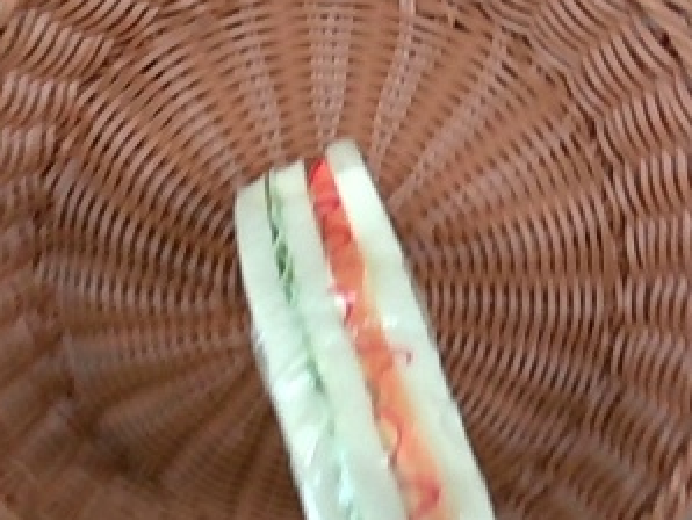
From the point at [177, 479], how far is the point at [73, 407]? I need it in millimeters.
Answer: About 49 mm
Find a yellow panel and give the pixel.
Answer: No yellow panel in view
Along the viewing direction, how far away is the point at [402, 242]? I need it in millimeters.
Answer: About 331 mm
